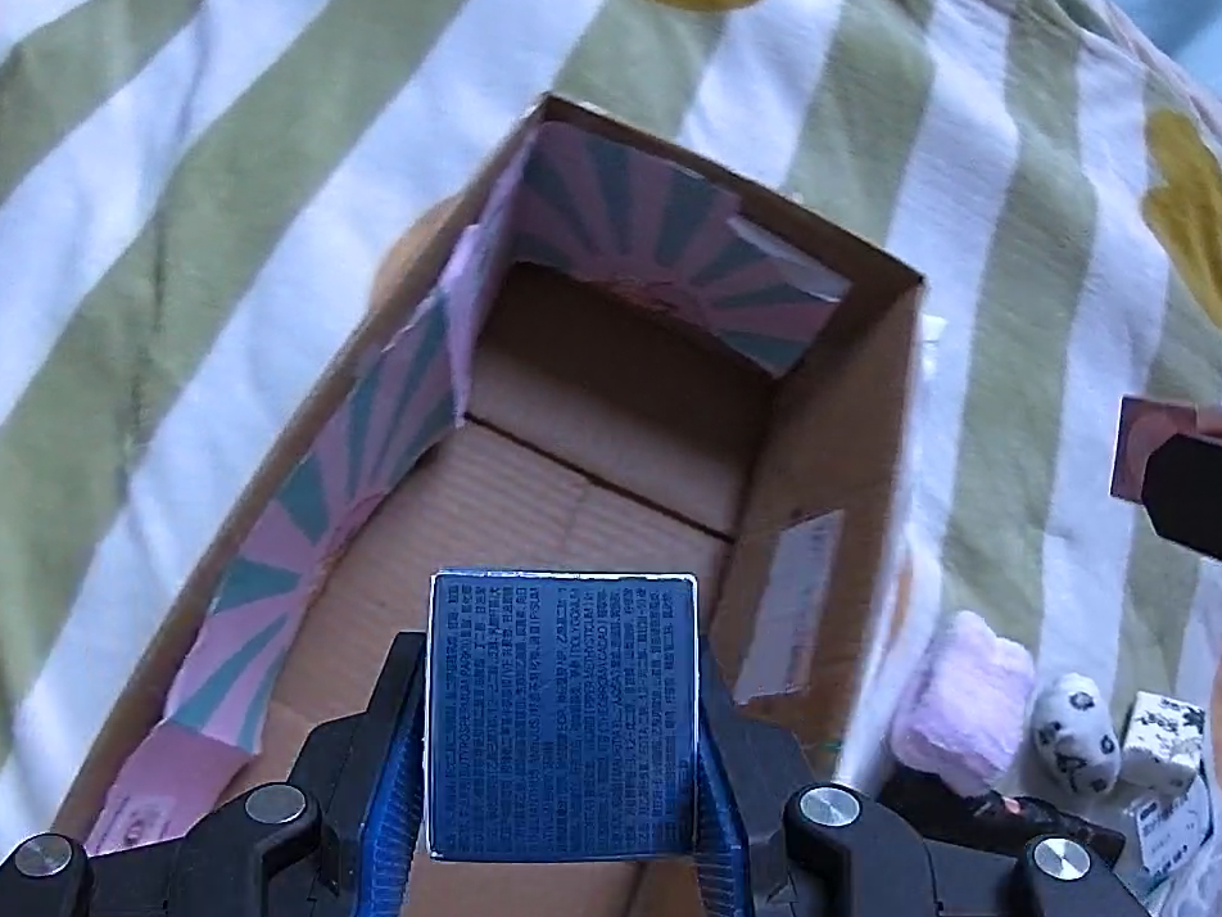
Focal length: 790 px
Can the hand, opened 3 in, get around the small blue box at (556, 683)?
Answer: Yes
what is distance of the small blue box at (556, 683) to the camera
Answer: 9.9 cm
